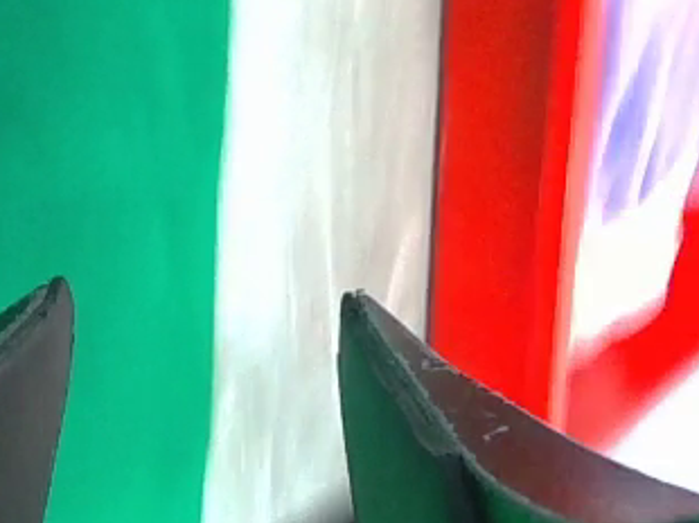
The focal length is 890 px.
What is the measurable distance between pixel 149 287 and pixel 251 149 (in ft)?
0.211

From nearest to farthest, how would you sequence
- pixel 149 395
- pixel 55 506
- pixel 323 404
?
pixel 55 506 → pixel 149 395 → pixel 323 404

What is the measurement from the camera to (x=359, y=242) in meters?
0.383

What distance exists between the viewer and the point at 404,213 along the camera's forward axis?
402 millimetres

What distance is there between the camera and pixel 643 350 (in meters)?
0.516

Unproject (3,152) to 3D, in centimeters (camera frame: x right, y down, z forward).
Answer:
(-9.7, -3.0, 23.6)

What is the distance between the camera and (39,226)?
0.253 meters

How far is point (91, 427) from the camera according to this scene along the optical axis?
28.5cm

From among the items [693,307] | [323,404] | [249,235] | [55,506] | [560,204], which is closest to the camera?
[55,506]

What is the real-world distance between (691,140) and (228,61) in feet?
0.953

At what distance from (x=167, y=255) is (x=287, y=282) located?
70 millimetres

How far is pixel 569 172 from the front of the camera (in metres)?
0.355

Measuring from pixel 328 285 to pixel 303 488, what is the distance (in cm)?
9.4

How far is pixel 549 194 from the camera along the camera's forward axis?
36.5 centimetres

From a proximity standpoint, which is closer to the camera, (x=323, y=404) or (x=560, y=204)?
(x=560, y=204)

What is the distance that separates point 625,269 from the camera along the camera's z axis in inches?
19.17

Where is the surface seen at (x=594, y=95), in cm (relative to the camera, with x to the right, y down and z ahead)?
(9.4, -6.5, 35.2)

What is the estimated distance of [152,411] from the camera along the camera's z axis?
307 mm

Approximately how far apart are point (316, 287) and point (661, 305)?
27.1 cm

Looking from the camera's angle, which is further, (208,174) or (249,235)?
(249,235)

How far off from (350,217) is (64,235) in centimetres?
14.3

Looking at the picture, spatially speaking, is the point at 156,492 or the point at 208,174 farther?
the point at 156,492

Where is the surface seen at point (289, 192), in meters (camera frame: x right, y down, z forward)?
(-0.024, -0.027, 0.340)
